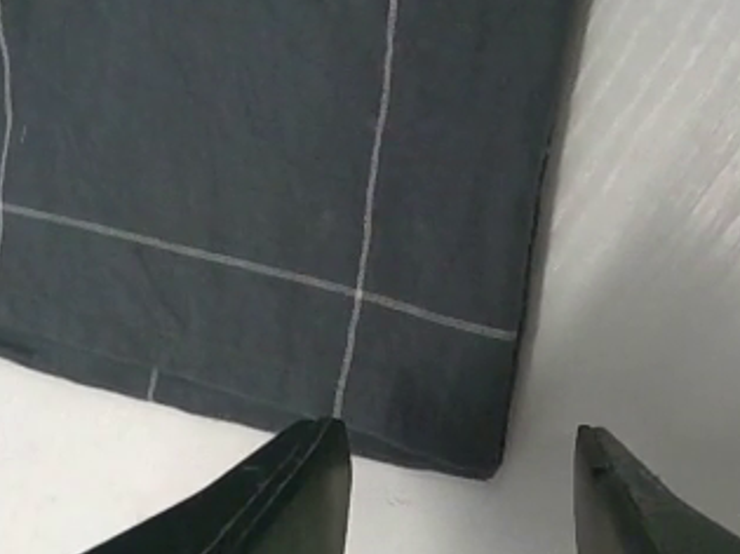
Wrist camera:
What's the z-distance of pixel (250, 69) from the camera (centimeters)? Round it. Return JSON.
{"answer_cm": 18}
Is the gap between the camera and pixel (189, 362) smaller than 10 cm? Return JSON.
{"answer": false}
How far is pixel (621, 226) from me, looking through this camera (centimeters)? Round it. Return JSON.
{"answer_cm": 15}
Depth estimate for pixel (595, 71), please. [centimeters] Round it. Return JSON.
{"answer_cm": 15}
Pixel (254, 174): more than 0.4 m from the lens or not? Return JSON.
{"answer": false}
